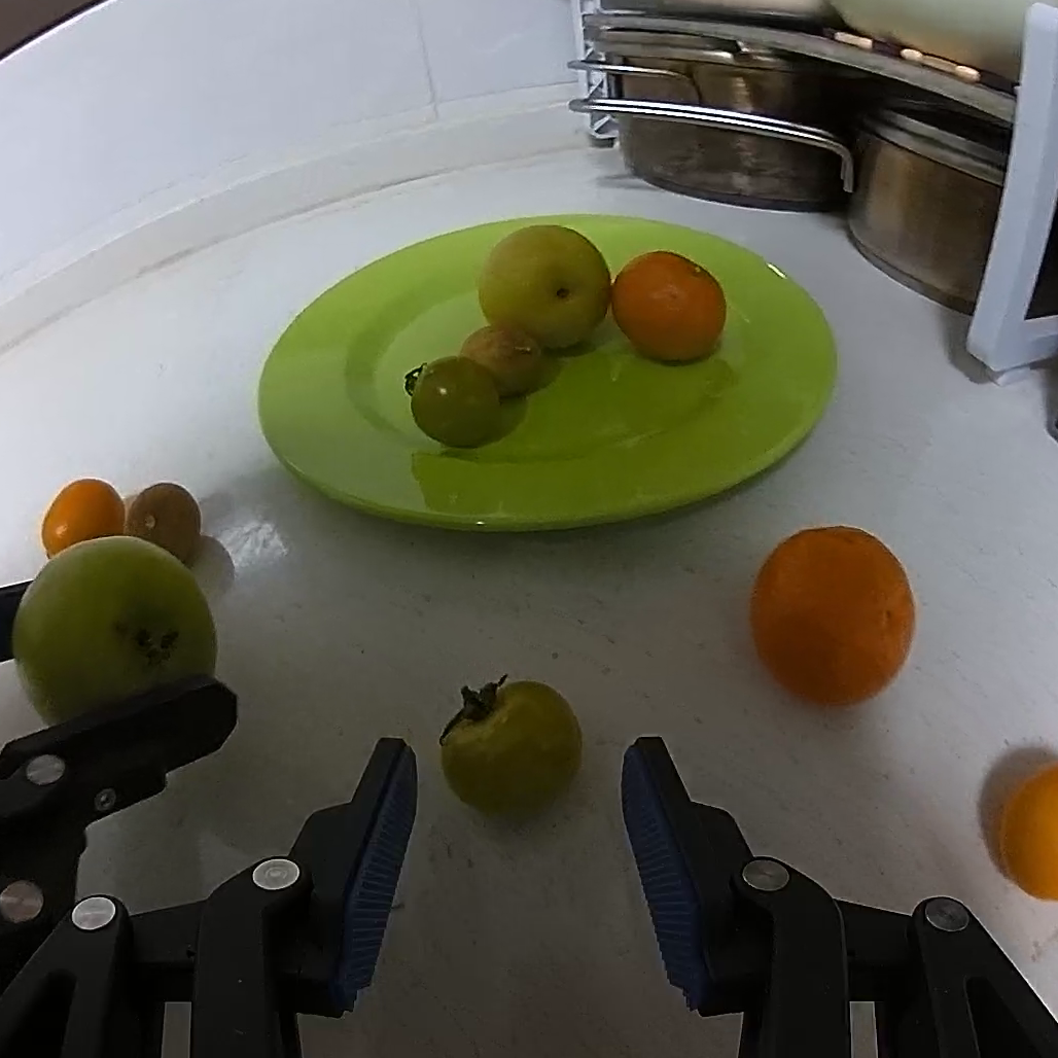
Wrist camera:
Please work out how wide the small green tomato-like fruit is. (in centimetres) Something like 2.7 cm.
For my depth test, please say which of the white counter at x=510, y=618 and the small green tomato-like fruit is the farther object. The white counter.
